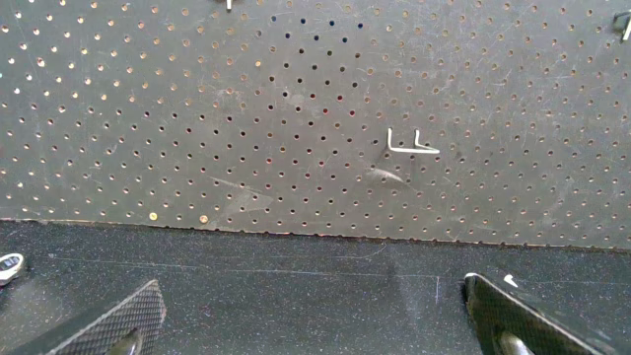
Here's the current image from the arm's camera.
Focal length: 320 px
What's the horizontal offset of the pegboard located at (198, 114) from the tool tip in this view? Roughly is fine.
Left 119 mm.
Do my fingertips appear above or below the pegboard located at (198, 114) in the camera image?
Below.
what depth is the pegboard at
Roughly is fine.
303 mm.
